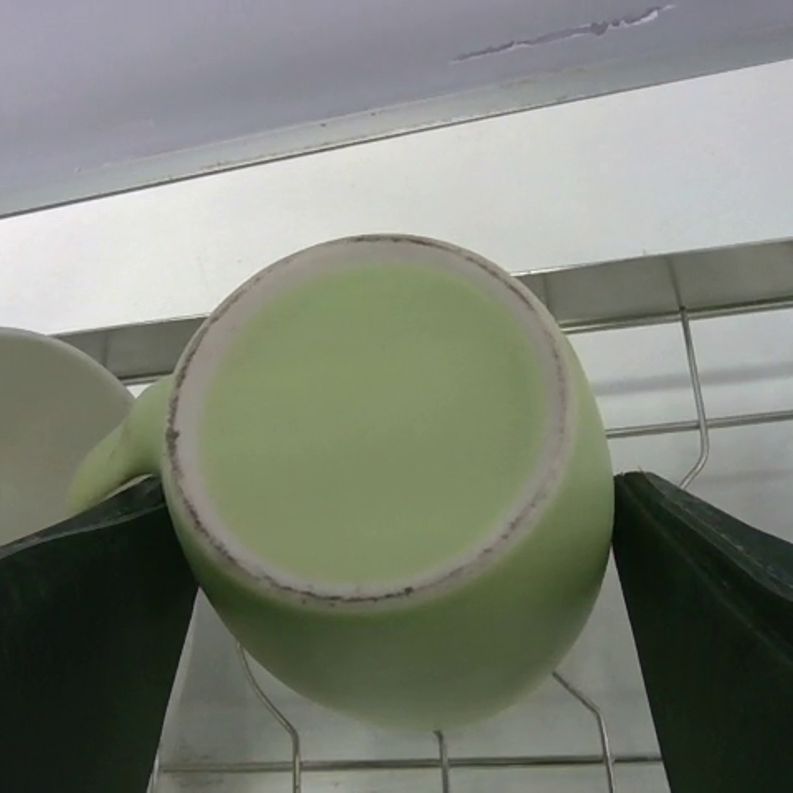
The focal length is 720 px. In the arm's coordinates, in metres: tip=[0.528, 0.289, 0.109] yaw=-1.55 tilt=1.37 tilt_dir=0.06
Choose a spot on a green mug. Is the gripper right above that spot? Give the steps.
Green mug: at (367, 430)
Spot straight below the gripper: (408, 483)
Error right in the picture: about 0.005 m (measured parallel to the ground, though from here the point appears left of the landing spot)
Error up in the picture: about -0.010 m (measured parallel to the ground, though from here the point appears above the landing spot)
Picture right, in the arm's axes = (cos(yaw), sin(yaw)) = (cos(-1.55), sin(-1.55)) = (0.021, -1.000)
Picture up, in the arm's axes = (-sin(yaw), cos(yaw)) = (1.000, 0.021)
Move = error right * picture right + error up * picture up = 0.005 * (0.021, -1.000) + (-0.010) * (1.000, 0.021) = (-0.010, -0.005) m
New position = tip + move = (0.528, 0.289) + (-0.010, -0.005) = (0.518, 0.284) m
Distance to move = sqrt((-0.010)^2 + (-0.005)^2) = 0.011 m
Lined up (within 0.02 m)? 0.011 < 0.02, so yes
